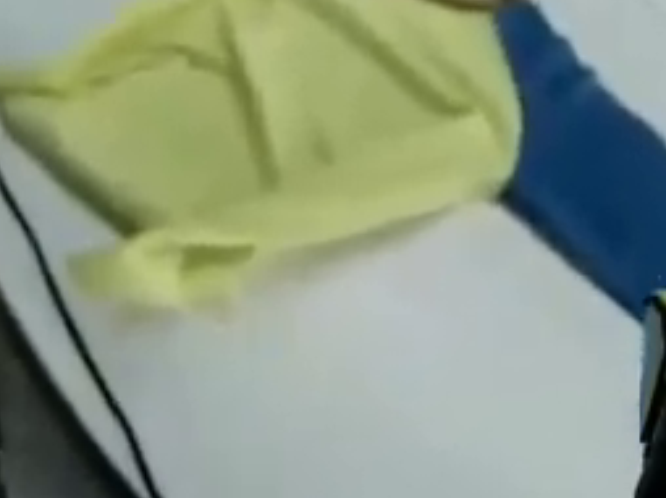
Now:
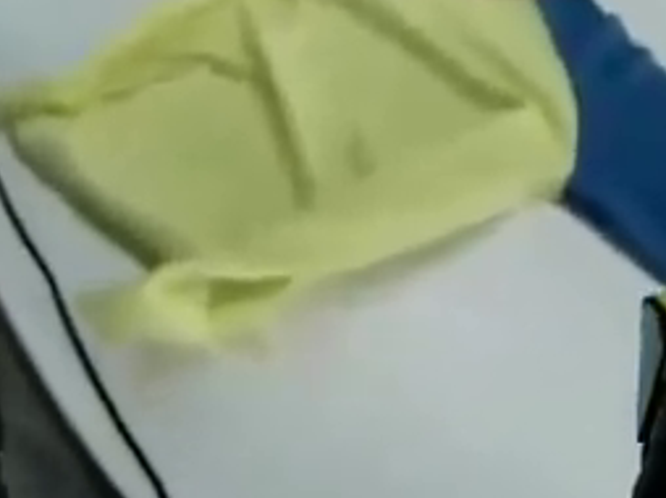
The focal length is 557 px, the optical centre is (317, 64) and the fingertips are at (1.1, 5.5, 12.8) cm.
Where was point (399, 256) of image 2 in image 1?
[352, 237]
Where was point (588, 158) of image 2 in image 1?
[528, 164]
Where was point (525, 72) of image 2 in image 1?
[477, 82]
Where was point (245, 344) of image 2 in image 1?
[212, 307]
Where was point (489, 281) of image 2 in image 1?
[431, 266]
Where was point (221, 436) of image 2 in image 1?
[188, 389]
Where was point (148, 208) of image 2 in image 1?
[127, 183]
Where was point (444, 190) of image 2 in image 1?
[396, 182]
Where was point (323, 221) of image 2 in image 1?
[287, 200]
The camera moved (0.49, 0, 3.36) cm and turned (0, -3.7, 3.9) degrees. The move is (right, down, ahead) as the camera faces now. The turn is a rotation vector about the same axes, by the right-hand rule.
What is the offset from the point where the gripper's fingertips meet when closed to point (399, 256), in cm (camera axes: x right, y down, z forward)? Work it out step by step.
Same point in image 1: (352, 237)
Lens distortion: too large to triangulate
Estimated depth ≈ 25.7 cm
Right of the camera ≈ 4.0 cm
Down from the camera ≈ 9.3 cm
Offset = (right, down, depth) − fingertips = (4.0, 9.3, 25.7) − (1.1, 5.5, 12.8) = (2.9, 3.8, 12.9) cm
Is that point where the fingertips would close? no
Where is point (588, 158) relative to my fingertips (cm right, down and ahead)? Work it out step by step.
Same point in image 1: (528, 164)
Lens distortion: too large to triangulate
Estimated depth ≈ 28.4 cm
Right of the camera ≈ 15.3 cm
Down from the camera ≈ 5.3 cm
Offset = (right, down, depth) − fingertips = (15.3, 5.3, 28.4) − (1.1, 5.5, 12.8) = (14.2, -0.2, 15.6) cm
Is that point where the fingertips would close? no
